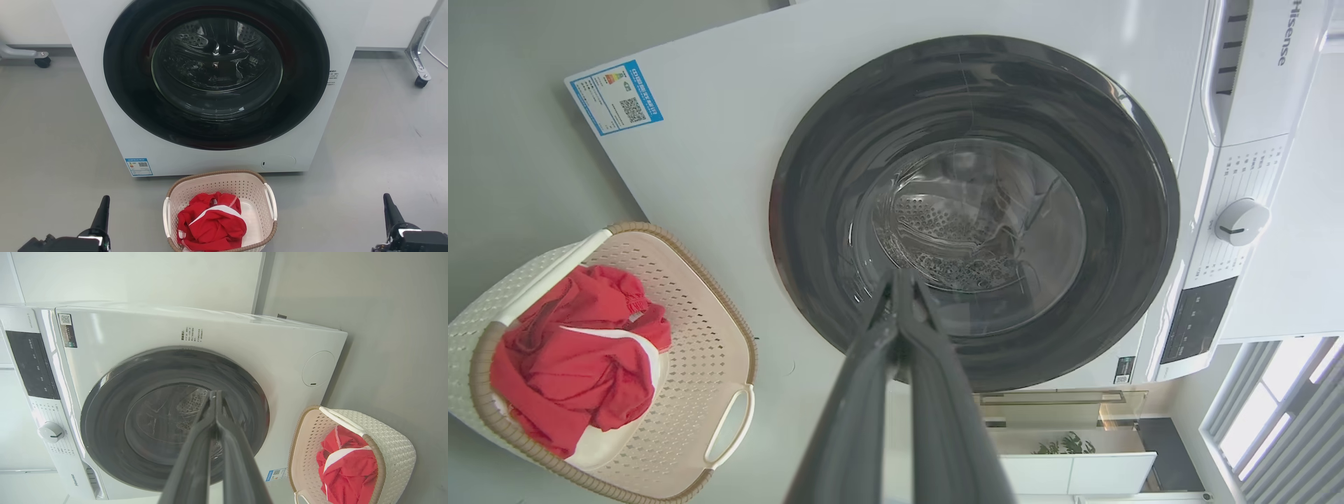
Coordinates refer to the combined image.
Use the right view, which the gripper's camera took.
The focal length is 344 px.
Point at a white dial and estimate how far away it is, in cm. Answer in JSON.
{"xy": [1241, 222], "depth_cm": 38.6}
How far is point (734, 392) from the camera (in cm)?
51.1
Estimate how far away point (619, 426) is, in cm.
40.3
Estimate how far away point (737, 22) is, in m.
0.349
